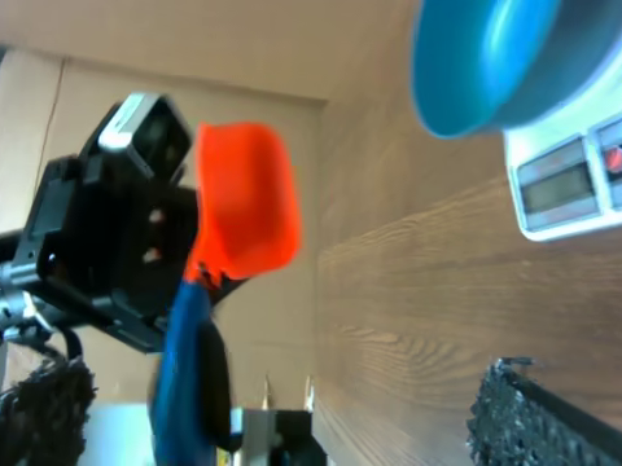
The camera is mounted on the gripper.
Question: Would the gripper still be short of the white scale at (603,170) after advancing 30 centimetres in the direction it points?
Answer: No

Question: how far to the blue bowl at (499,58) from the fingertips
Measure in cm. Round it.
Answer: 35

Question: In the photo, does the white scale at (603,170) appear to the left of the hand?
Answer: No

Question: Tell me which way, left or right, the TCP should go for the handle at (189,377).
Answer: left

